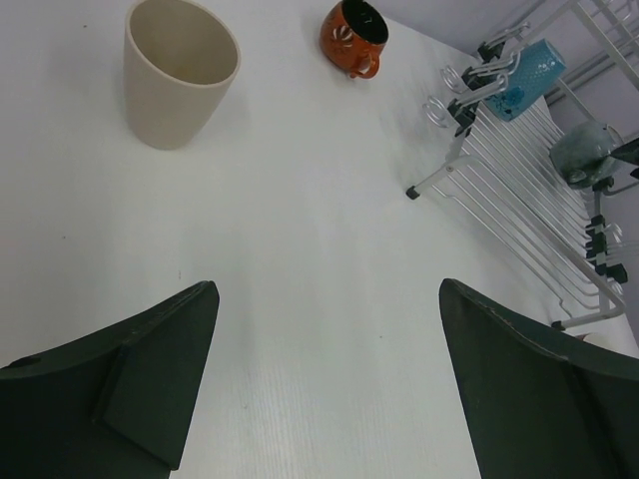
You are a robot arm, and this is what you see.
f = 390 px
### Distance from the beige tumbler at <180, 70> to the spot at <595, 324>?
68.1 cm.

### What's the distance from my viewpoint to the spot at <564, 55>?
76.4 cm.

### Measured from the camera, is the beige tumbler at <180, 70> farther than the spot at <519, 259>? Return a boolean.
False

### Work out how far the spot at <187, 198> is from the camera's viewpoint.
34.3 cm.

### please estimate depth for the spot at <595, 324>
61.2 cm.

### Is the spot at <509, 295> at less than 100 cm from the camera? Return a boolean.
True

